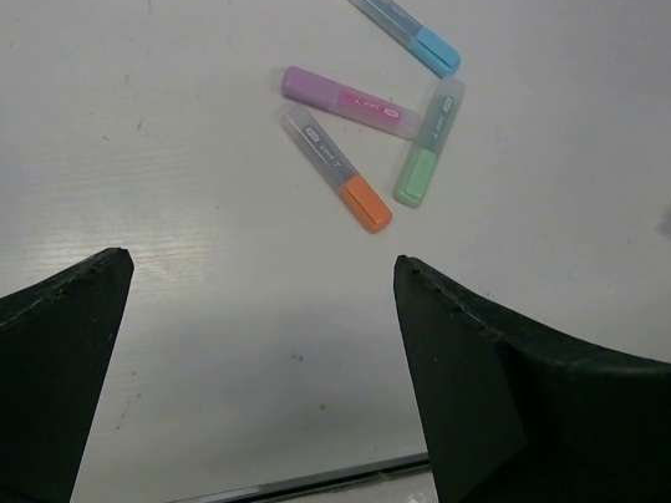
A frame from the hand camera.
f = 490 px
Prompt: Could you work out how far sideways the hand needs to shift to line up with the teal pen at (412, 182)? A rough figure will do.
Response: Approximately 111 mm to the right.

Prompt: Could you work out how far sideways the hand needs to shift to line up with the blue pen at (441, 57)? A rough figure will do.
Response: Approximately 139 mm to the right.

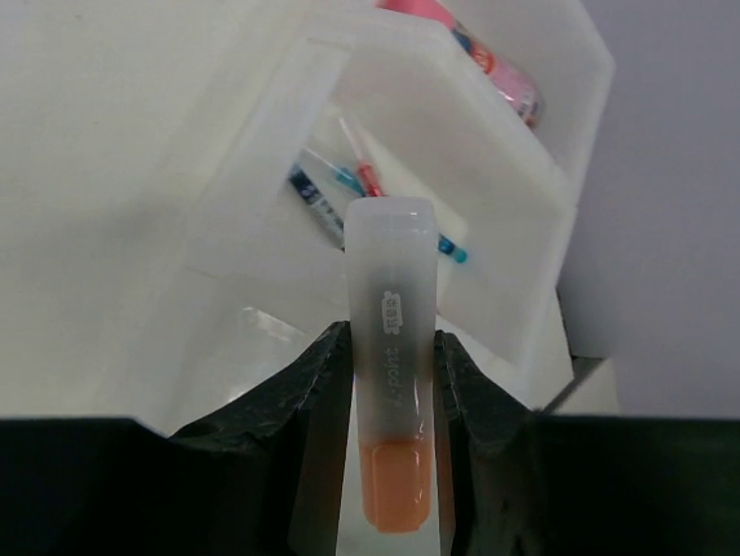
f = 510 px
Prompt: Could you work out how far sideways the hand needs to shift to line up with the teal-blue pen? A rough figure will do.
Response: Approximately 33 mm to the left.

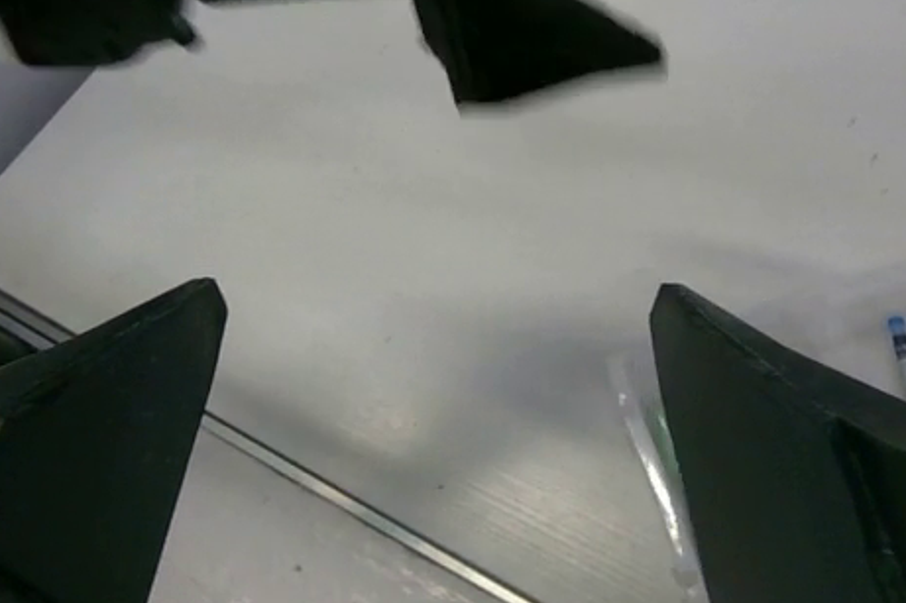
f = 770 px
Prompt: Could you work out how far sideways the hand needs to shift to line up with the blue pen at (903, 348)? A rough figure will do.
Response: Approximately 271 mm to the right.

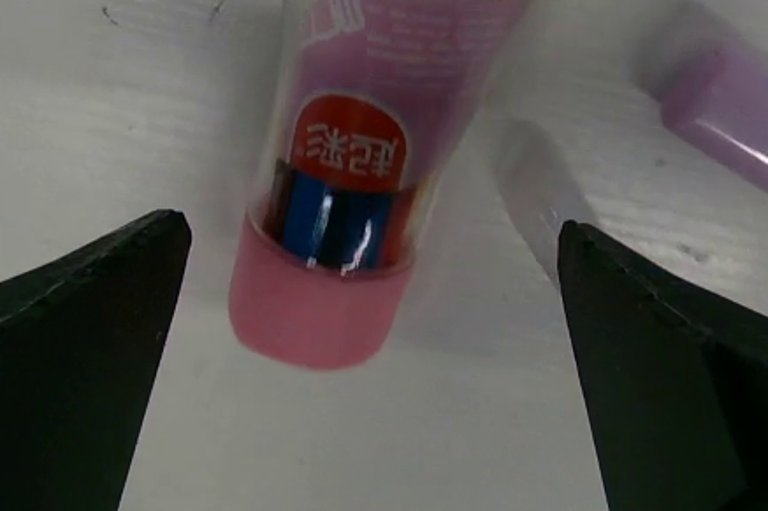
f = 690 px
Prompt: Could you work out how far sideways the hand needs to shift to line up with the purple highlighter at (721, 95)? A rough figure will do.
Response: Approximately 83 mm to the right.

